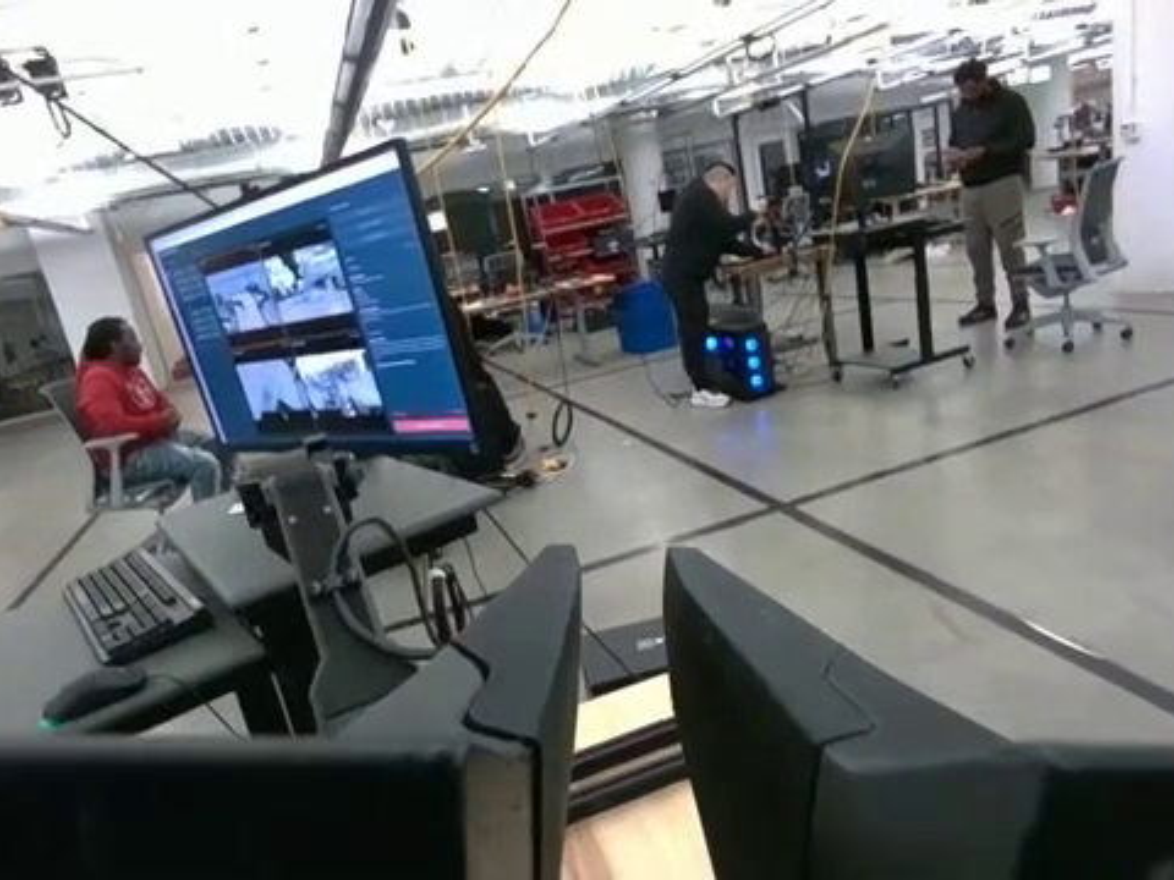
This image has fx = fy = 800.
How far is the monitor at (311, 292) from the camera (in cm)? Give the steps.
True span ≈ 41.5 cm
Endpoints: (274, 189), (370, 453)
Span in pixels = √((370 − 274)² + (453 − 189)²) = 281 px
Depth = focal length × true span ÷ span in pixels = 800 × 41.5 ÷ 281 = 118.1 cm
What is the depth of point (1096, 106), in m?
5.396
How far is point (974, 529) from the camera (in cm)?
302.1
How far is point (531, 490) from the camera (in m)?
4.293
